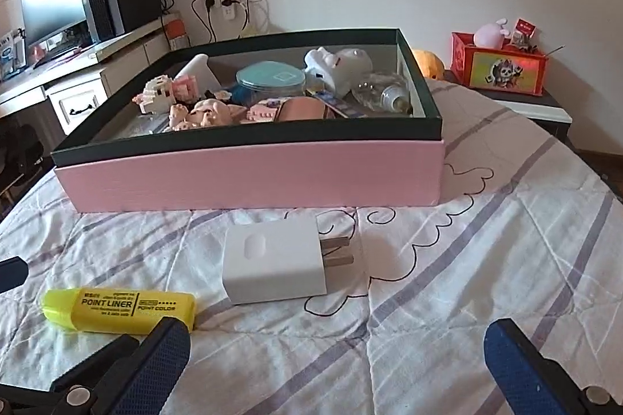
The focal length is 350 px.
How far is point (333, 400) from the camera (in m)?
0.126
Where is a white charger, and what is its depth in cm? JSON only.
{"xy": [272, 260], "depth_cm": 16.0}
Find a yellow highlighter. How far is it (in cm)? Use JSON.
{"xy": [84, 309], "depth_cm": 14.6}
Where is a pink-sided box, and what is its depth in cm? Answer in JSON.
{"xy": [116, 162], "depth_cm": 19.6}
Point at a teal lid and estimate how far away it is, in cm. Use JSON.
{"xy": [269, 74], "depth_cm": 29.4}
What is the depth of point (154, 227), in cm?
20.9
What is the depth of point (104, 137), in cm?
24.9
